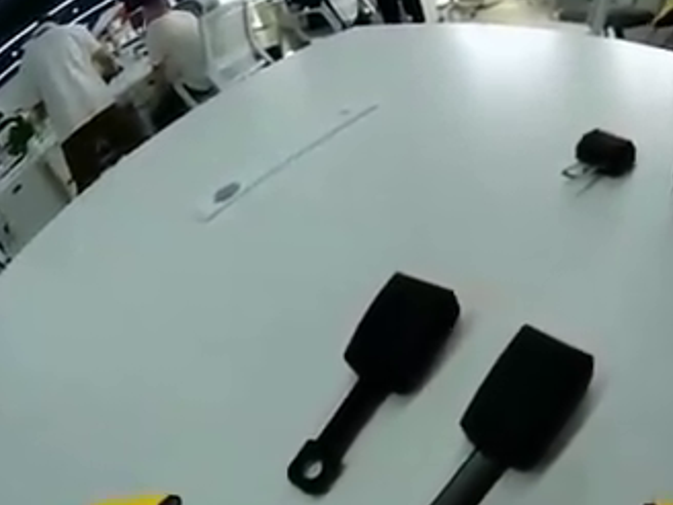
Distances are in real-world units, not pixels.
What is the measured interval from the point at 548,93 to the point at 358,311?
1.328 feet

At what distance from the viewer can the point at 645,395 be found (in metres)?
0.197

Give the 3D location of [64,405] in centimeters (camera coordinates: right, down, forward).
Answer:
(-30.1, 15.1, 38.2)

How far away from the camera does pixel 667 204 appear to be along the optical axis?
29.4 centimetres

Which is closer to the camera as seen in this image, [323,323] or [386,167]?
[323,323]

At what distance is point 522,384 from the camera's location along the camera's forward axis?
20.8 cm

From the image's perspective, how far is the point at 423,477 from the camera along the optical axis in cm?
21.7

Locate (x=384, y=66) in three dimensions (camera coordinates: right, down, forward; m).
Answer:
(0.080, -0.352, 0.766)

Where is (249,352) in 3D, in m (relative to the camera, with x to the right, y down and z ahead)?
(-0.072, 0.079, 0.340)

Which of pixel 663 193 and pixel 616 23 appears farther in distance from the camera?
pixel 616 23

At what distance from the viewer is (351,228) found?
41.1 centimetres

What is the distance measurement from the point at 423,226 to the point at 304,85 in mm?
569

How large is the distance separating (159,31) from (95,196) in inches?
80.06

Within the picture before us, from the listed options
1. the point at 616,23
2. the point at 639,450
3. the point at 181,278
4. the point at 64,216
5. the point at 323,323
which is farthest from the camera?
the point at 616,23

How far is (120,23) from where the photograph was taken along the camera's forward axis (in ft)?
9.276

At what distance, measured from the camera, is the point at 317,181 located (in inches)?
19.86

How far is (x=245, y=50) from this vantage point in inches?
99.64

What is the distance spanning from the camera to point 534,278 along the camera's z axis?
0.292 meters

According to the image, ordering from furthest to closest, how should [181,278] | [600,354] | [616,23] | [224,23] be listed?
[224,23]
[616,23]
[181,278]
[600,354]

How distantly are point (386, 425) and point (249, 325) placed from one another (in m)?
0.160

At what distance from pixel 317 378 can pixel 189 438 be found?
112 millimetres

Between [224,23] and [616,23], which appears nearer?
[616,23]

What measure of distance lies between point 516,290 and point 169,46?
272.5 centimetres
